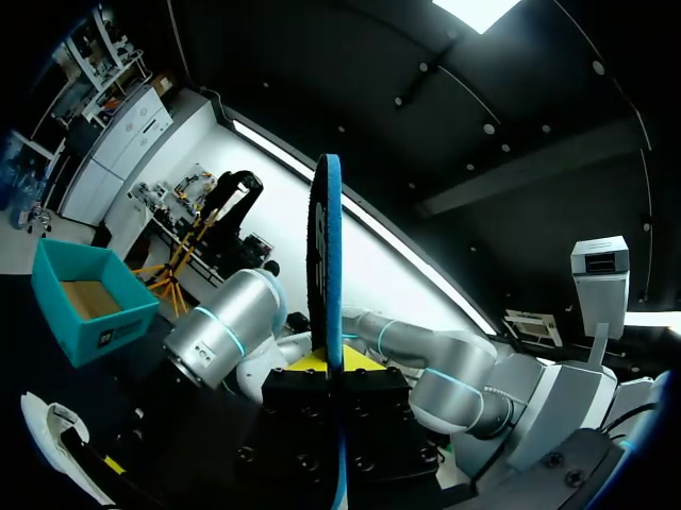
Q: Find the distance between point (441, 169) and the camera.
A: 2.39 m
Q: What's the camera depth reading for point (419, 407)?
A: 0.29 m
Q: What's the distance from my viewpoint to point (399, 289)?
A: 3.48 m
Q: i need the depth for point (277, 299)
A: 0.34 m
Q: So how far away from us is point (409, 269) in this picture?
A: 3.57 m
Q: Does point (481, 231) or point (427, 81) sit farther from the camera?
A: point (481, 231)
